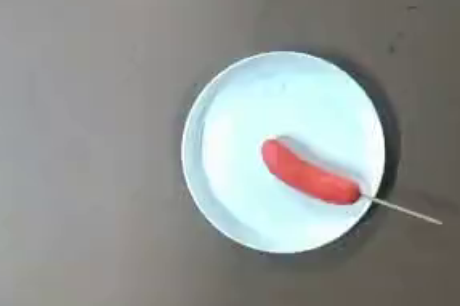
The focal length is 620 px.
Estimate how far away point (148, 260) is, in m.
0.592
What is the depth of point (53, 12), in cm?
57.9
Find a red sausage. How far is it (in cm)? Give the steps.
Position in the image: (295, 172)
Opposite edges: (262, 150), (353, 201)
Apparent size = √((353 - 262)² + (201 - 150)²) = 104 px
Actual size ≈ 9.3 cm
Distance from the camera = focal length × actual size / apparent size = 620 × 9.3 / 104 = 55.4 cm
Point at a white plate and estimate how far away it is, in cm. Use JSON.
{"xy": [298, 96], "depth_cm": 57.2}
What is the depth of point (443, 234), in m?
0.580
